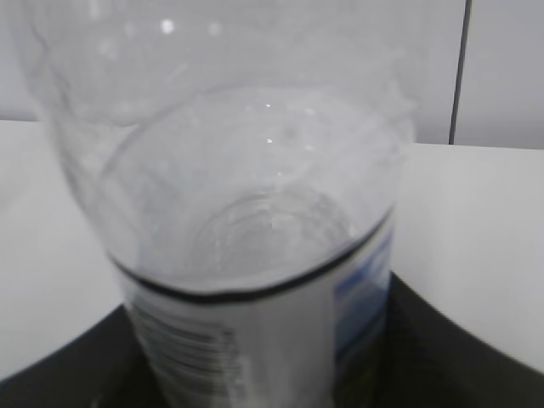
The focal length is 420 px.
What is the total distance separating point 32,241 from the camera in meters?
0.33

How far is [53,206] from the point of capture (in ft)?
1.18

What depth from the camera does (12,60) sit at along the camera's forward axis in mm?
456

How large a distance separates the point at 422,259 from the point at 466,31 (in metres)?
0.17

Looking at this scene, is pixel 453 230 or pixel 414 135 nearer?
pixel 453 230

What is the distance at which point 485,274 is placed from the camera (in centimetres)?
23.4

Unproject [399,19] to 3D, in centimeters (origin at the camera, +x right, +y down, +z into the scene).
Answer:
(9.0, -12.1, 30.2)

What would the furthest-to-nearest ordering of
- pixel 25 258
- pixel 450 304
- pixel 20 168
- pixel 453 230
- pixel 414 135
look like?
pixel 20 168, pixel 414 135, pixel 25 258, pixel 453 230, pixel 450 304

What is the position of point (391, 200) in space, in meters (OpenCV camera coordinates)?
(0.084, 0.008, 0.299)

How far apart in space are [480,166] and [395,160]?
0.06 m

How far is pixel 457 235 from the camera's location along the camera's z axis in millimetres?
260

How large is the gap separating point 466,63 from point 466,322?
7.69 inches

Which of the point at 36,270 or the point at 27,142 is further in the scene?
the point at 27,142

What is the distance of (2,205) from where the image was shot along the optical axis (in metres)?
0.38

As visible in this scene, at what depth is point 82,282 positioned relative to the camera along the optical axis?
0.28m

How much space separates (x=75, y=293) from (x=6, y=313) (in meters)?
0.04

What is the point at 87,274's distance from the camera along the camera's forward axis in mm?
287

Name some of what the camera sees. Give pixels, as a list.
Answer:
- bottle [256,256]
